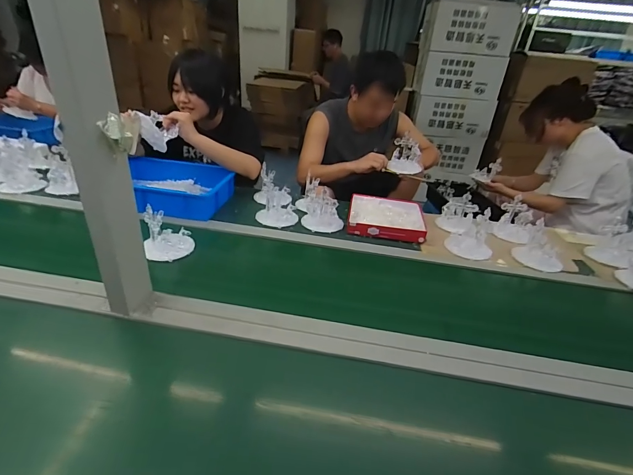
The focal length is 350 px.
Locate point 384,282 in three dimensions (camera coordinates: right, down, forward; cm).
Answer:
(23.8, 15.6, 120.3)

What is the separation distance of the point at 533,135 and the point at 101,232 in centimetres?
169.1

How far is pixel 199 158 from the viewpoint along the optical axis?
138.0 centimetres

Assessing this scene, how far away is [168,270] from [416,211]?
2.666 ft

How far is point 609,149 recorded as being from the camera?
1304 mm

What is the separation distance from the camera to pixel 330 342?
0.766m

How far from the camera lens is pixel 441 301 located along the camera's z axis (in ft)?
4.049

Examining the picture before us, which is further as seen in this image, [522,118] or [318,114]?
[522,118]

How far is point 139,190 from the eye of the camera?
3.301 ft

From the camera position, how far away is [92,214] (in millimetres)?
580

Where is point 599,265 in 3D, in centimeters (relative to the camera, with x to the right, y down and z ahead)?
(82.9, 8.2, 101.3)

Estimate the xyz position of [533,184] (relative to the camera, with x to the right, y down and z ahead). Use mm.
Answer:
(1098, -266, 1747)

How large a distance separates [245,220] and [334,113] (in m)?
0.633

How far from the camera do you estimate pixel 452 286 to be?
1204 millimetres

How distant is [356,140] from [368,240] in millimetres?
564

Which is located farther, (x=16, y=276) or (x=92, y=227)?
(x=16, y=276)

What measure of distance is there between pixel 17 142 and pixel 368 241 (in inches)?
51.12

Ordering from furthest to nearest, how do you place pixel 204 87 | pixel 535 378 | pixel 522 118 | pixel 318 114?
pixel 522 118
pixel 318 114
pixel 204 87
pixel 535 378

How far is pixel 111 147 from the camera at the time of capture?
0.558 metres

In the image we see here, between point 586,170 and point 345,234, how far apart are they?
1.086m

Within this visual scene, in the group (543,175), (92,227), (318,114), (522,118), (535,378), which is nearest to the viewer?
(92,227)

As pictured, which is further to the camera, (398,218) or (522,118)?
(522,118)

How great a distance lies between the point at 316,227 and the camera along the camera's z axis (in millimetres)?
1044
